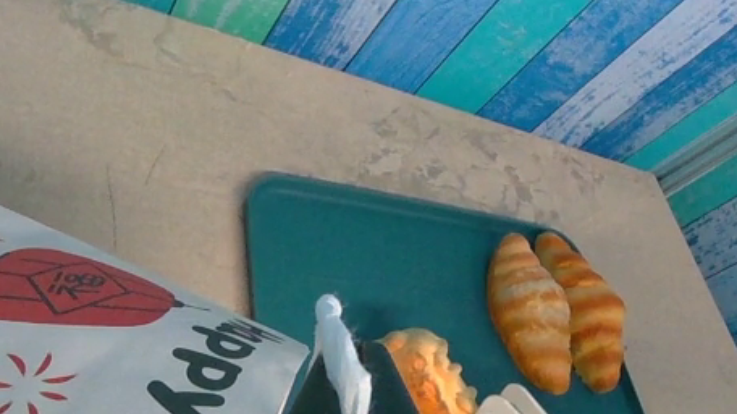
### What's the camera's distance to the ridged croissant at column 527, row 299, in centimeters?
Approx. 52.3 cm.

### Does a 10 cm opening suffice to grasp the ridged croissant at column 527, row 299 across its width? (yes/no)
Yes.

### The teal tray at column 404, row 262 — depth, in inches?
Approx. 20.8 in.

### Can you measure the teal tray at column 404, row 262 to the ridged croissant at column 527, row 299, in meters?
Approx. 0.106 m.

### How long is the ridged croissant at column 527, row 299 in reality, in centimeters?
Approx. 12.1 cm.

